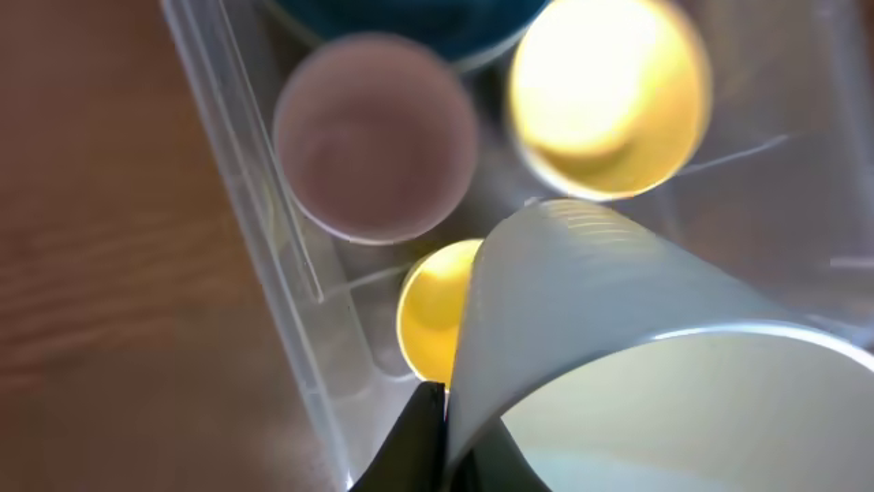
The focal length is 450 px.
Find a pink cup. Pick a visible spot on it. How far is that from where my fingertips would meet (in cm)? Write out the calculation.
Where the fingertips would meet: pixel (435, 404), depth ≈ 9.5 cm
Pink cup: pixel (372, 137), depth ≈ 17.6 cm
Forward = object depth − fingertip depth = 17.6 − 9.5 = 8.1 cm
Right of the fingertips ≈ -2.6 cm
Down from the fingertips ≈ -7.7 cm
Distance = √(forward² + right² + down²) = √(8.1² + (-2.6)² + (-7.7)²) = 11.5 cm
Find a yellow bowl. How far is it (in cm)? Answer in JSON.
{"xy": [609, 89], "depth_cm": 31.0}
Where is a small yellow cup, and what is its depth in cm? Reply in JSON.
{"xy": [430, 308], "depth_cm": 29.0}
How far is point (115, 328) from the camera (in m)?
0.270
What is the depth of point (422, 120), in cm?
17.8
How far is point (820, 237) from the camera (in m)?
0.374
